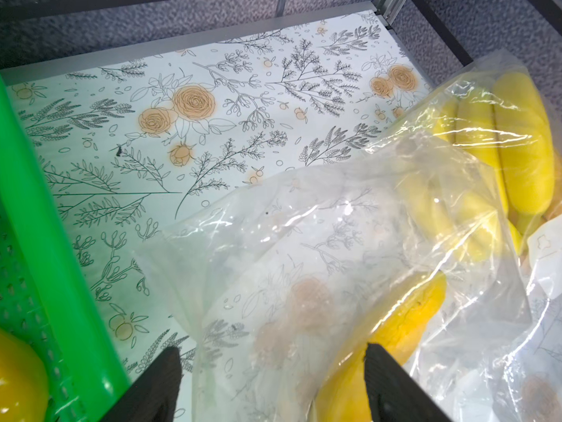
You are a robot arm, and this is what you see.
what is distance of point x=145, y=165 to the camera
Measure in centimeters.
21.7
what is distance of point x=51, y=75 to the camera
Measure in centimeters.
22.3
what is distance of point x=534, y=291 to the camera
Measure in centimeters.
21.3
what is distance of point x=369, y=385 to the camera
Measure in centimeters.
9.4
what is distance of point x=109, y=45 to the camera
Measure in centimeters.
26.0
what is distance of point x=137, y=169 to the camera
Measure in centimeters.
21.5
